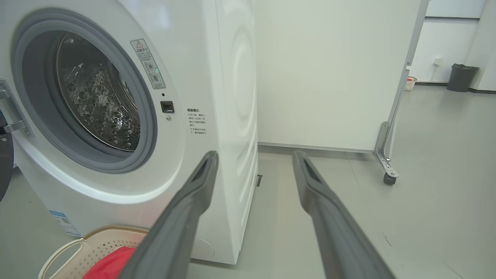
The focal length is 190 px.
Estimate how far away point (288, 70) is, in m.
0.811
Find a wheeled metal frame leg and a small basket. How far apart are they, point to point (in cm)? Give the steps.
Wheeled metal frame leg: at (391, 175), depth ≈ 76.4 cm
Small basket: at (109, 237), depth ≈ 48.9 cm
Gap in the image plane ≈ 97.1 cm
Depth gap = 76.4 − 48.9 = 27.5 cm
Distance = √(gap in the image plane² + depth gap²) = √(97.1² + 27.5²) = 100.9 cm
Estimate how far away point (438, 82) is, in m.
2.375
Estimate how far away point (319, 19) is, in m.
0.703
